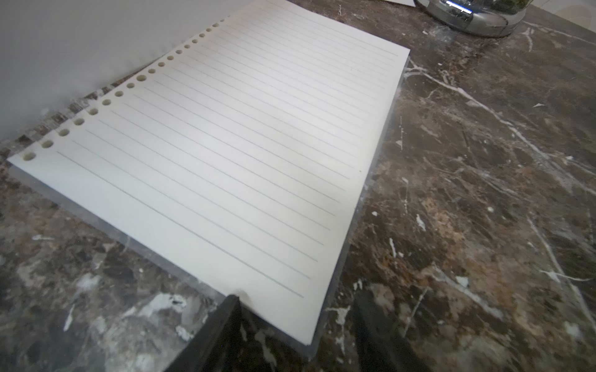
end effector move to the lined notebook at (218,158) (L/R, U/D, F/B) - 5.0cm left; 4.4cm up; 6.0cm forward
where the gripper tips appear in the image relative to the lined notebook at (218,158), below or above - below
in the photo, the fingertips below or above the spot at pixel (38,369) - above
